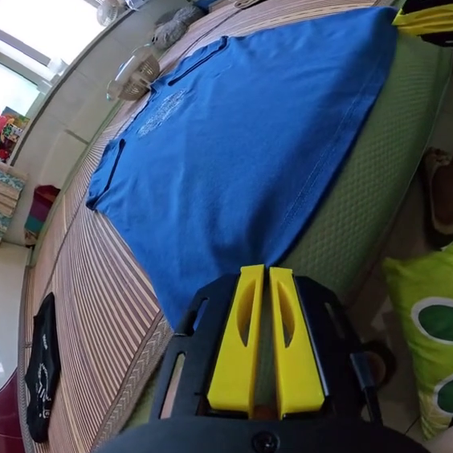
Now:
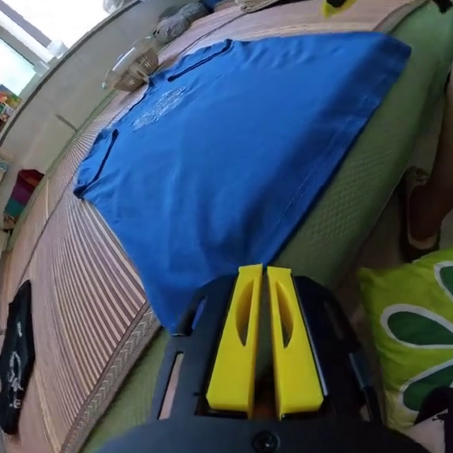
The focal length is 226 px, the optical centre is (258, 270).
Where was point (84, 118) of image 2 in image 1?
[94, 131]
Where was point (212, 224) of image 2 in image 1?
[220, 225]
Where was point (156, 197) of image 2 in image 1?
[163, 202]
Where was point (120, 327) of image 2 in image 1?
[136, 336]
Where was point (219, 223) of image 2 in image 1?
[226, 224]
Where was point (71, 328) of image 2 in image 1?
[91, 339]
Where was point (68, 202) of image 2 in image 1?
[83, 214]
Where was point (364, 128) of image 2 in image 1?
[374, 106]
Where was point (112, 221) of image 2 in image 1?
[123, 230]
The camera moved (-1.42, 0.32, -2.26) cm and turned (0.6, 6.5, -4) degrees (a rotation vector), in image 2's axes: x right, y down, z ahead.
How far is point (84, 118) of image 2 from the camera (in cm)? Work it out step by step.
Match in image 1: (94, 131)
Lens distortion: too large to triangulate
Depth ≈ 148.5 cm
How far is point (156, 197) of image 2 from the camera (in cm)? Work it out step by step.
Match in image 1: (163, 202)
Lens distortion: too large to triangulate
Depth ≈ 36.0 cm
